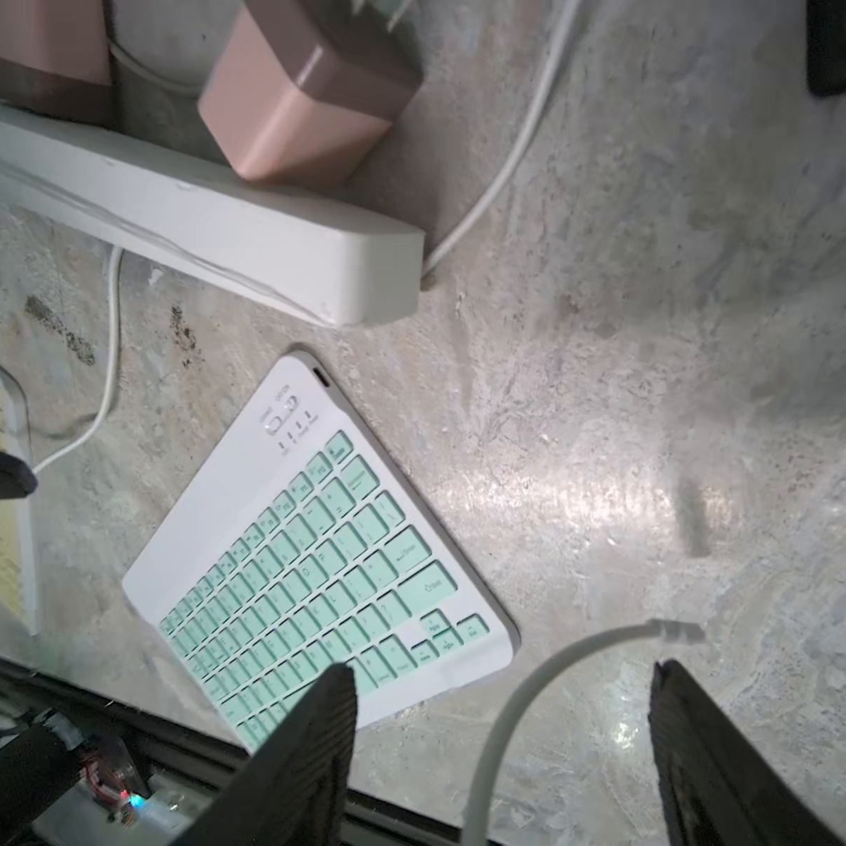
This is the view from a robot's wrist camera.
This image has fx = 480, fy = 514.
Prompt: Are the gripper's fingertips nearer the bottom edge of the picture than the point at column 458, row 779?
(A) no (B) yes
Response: A

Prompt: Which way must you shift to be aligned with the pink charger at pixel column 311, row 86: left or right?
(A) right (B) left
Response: B

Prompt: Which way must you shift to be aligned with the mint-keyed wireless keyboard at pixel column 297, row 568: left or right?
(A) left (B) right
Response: A

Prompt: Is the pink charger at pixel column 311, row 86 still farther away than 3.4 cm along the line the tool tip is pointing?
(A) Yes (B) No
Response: A

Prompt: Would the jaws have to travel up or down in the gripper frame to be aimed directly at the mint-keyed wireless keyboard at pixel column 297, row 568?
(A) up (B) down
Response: B

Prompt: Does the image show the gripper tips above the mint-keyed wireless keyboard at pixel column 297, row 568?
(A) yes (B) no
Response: B

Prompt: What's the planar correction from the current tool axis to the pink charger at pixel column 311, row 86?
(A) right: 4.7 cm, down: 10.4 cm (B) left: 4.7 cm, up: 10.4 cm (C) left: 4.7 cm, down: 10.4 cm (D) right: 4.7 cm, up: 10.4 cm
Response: B

